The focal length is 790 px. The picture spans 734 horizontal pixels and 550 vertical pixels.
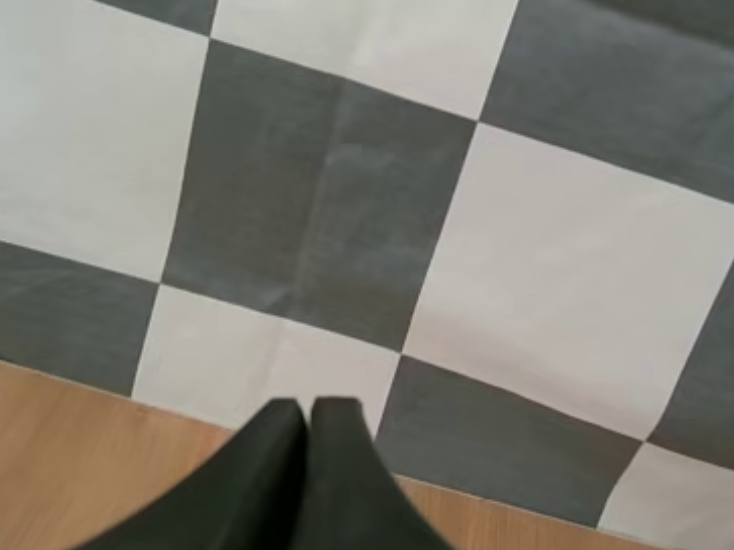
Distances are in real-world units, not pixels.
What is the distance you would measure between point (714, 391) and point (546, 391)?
96 millimetres

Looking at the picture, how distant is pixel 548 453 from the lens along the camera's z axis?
19.66 inches

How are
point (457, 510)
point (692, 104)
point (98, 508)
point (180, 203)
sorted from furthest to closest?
point (457, 510) > point (180, 203) > point (98, 508) > point (692, 104)

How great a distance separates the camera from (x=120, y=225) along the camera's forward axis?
18.74 inches

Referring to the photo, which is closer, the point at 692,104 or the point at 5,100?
the point at 692,104

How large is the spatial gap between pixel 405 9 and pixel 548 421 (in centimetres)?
26.2

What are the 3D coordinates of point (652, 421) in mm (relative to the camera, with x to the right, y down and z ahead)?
(172, 88, 471)

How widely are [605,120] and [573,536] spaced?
26.9 cm

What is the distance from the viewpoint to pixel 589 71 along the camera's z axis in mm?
393

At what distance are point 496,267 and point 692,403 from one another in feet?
0.47

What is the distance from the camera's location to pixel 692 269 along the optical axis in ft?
1.40

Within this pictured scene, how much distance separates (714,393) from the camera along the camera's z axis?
17.84 inches

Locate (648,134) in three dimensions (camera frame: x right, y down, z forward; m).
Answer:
(0.148, -0.074, 0.402)

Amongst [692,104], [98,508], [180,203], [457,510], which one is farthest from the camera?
[457,510]

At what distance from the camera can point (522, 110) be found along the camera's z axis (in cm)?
40.8

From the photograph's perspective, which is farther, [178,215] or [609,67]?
[178,215]

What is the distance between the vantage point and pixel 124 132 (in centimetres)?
45.2

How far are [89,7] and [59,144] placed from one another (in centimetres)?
8.3

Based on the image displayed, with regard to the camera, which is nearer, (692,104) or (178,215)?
(692,104)

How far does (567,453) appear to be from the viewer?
0.50 m

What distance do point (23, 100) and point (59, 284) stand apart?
115mm

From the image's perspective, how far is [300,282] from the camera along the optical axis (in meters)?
0.48

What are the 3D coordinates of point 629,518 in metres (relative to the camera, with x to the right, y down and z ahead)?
(0.170, 0.157, 0.511)
